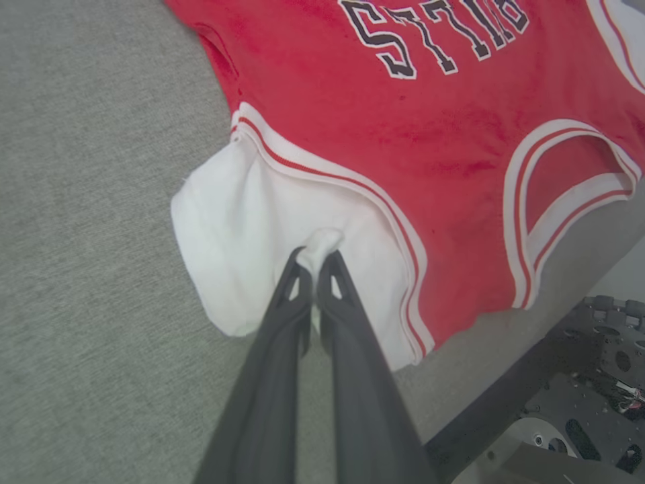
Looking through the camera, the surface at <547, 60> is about 232 mm away.
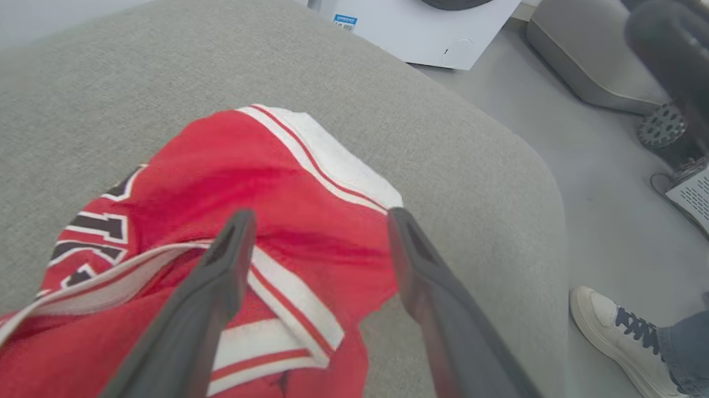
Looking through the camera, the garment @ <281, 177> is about 187 mm away.
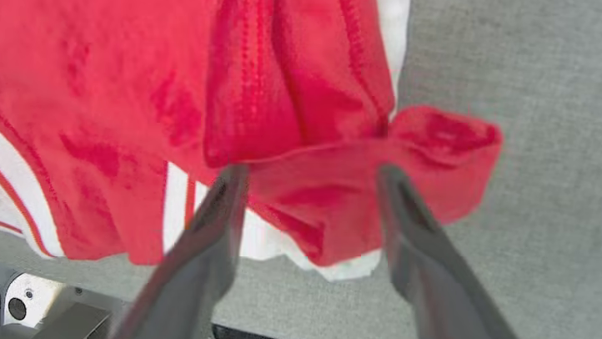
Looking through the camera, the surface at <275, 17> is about 130 mm away.
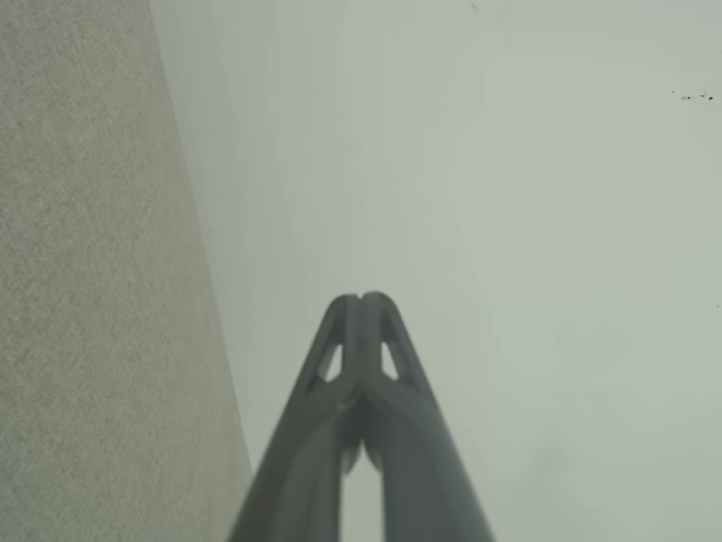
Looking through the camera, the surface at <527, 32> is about 532 mm away.
